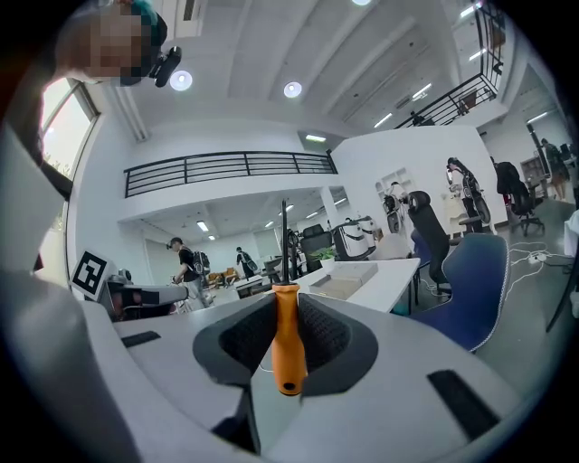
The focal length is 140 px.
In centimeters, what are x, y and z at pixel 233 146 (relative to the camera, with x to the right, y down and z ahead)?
(-152.7, -225.0, 322.9)

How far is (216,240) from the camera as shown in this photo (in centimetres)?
626.0

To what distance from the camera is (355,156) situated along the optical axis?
3.603 meters

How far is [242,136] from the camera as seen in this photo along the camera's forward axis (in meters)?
3.380

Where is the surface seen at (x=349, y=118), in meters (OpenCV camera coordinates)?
(2.755, -5.104, 4.964)

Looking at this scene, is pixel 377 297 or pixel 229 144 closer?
pixel 377 297

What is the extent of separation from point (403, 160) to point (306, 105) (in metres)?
4.295

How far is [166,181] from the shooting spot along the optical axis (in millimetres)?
2366

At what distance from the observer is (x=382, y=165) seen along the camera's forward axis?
9.733ft

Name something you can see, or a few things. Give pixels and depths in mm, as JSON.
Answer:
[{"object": "screwdriver", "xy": [286, 339], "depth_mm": 97}, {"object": "container", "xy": [346, 280], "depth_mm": 682}]

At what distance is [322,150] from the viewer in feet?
18.836

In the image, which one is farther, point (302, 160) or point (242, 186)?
point (302, 160)

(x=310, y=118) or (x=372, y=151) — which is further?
(x=310, y=118)

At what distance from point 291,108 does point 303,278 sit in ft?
18.805

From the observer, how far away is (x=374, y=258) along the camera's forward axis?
1392 mm

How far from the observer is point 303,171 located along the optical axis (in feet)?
13.253

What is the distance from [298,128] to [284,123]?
67.1 cm

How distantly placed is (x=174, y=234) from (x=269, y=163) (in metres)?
4.711
